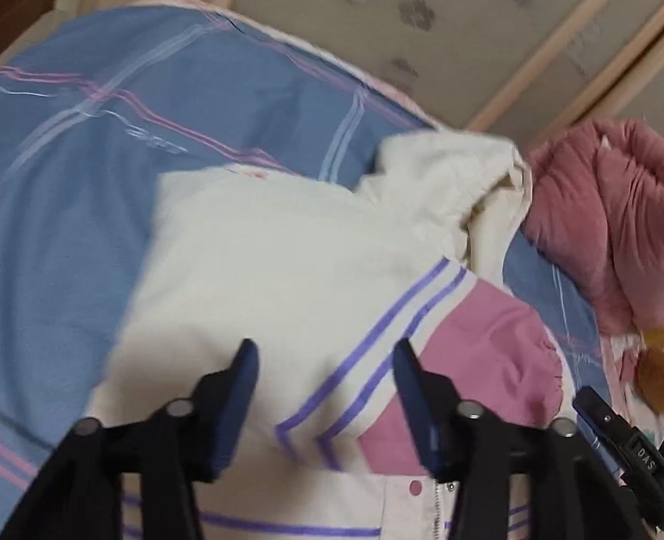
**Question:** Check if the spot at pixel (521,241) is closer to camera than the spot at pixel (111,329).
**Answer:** no

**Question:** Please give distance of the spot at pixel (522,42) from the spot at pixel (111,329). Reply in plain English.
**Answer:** The Euclidean distance from the spot at pixel (522,42) to the spot at pixel (111,329) measures 1.020 metres.

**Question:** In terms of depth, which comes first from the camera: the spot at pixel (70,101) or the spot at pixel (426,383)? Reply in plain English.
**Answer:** Of the two, the spot at pixel (70,101) and the spot at pixel (426,383), the one nearest the camera is the spot at pixel (426,383).

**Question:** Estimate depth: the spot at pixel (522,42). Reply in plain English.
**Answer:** The distance from the camera to the spot at pixel (522,42) is 0.620 metres.

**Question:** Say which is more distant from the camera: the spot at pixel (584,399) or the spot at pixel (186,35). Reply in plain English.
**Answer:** Ranking the spot at pixel (584,399) and the spot at pixel (186,35) by depth, the farther comes out as the spot at pixel (186,35).

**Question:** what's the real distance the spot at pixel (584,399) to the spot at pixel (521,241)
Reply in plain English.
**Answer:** A straight line from the spot at pixel (584,399) to the spot at pixel (521,241) would be 0.534 metres long.

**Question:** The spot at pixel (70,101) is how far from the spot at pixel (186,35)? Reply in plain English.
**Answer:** The spot at pixel (186,35) and the spot at pixel (70,101) are 0.258 metres apart.

